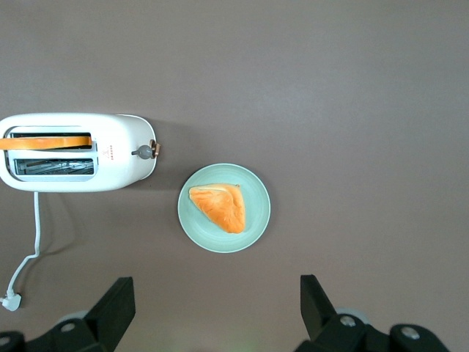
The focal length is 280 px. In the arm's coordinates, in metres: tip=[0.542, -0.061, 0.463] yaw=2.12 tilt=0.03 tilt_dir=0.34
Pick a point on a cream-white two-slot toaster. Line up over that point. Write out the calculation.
Cream-white two-slot toaster: at (118, 158)
Where the gripper would land: (235, 168)
Gap right in the picture ~ -0.184 m
Gap up in the picture ~ 0.039 m
Picture right, in the arm's axes = (cos(yaw), sin(yaw)) = (cos(2.12), sin(2.12)) = (-0.522, 0.853)
Picture up, in the arm's axes = (-sin(yaw), cos(yaw)) = (-0.853, -0.522)
Move = gap right * picture right + gap up * picture up = -0.184 * (-0.522, 0.853) + 0.039 * (-0.853, -0.522) = (0.063, -0.177) m
New position = tip + move = (0.542, -0.061) + (0.063, -0.177) = (0.605, -0.238) m
Distance to move = sqrt(0.063**2 + (-0.177)**2) = 0.188 m
Already lined up (within 0.02 m)? 0.188 >= 0.02, so no
